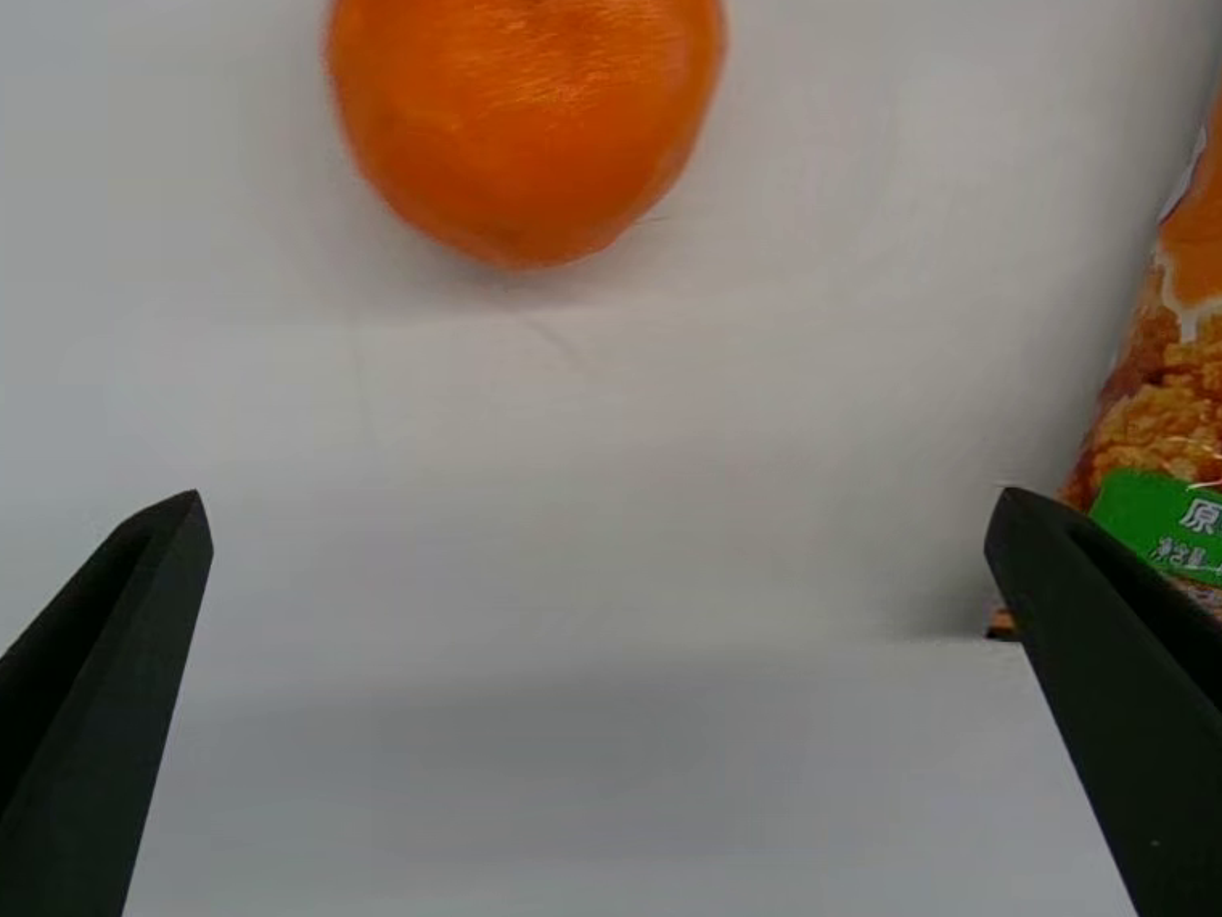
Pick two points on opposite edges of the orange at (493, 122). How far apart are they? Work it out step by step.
Real size ≈ 6.4 cm
Edges: (338, 122), (703, 122)
Size in pixels = 703 - 338 = 365 px
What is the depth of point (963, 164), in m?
0.233
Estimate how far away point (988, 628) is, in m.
0.254
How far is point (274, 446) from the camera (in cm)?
24.8
